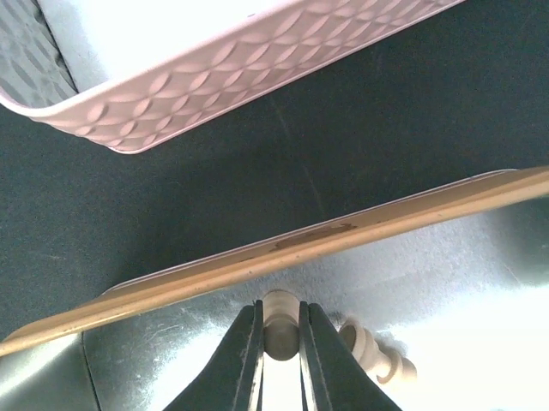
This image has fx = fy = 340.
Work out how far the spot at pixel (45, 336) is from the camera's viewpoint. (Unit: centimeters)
6.9

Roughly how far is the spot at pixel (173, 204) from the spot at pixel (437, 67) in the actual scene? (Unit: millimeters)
111

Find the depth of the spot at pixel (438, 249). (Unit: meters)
0.118

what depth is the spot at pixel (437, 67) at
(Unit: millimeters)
124

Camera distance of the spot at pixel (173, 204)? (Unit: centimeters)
12.5

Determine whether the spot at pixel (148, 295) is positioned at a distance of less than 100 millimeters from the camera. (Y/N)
Y

